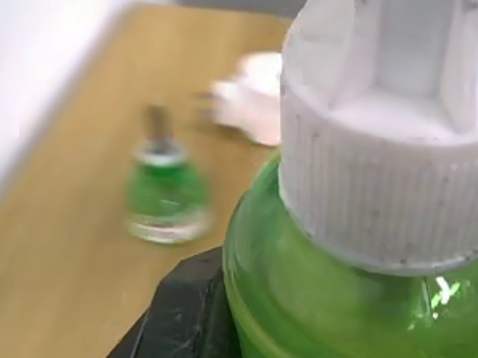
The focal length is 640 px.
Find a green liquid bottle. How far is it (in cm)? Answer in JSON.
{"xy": [390, 329], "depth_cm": 6.7}
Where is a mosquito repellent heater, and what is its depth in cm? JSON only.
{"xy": [247, 99], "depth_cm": 42.4}
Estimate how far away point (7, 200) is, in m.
0.376
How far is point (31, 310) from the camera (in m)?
0.316
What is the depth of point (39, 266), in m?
0.338
